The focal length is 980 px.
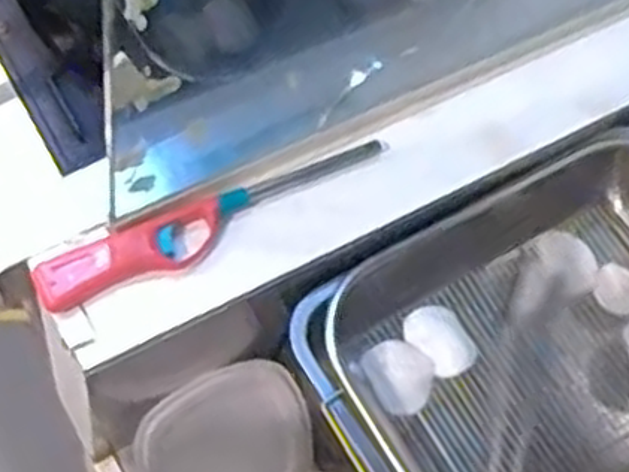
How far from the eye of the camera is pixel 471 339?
0.745 meters

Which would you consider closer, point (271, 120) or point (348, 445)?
point (348, 445)

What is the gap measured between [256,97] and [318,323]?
0.180m

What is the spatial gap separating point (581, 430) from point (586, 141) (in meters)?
0.222

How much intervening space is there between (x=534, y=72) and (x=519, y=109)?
37mm

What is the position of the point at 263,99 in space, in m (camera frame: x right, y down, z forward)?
(-0.039, -0.105, 0.748)

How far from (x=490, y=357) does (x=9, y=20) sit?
0.477 m

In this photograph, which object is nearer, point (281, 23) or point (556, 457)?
point (556, 457)

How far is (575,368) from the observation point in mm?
779

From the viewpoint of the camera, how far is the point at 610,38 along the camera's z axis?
0.812 m

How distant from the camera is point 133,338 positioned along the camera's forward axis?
64.6cm

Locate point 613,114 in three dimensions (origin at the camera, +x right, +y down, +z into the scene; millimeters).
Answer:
(232, -96, 796)

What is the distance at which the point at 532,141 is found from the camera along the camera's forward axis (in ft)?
2.511

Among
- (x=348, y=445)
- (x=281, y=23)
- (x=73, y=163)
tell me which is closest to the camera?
(x=348, y=445)

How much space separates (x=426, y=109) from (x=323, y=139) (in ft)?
0.291

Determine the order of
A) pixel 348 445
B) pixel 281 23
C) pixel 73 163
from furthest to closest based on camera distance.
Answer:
pixel 281 23 → pixel 73 163 → pixel 348 445

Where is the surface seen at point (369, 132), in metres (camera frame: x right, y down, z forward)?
(0.040, -0.077, 0.734)

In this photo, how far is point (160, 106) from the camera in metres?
0.725

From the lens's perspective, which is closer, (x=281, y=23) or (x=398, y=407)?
(x=398, y=407)

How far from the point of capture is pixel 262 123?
0.748m

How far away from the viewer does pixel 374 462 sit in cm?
66.7

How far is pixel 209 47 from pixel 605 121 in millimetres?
319

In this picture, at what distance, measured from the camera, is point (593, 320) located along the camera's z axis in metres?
0.794
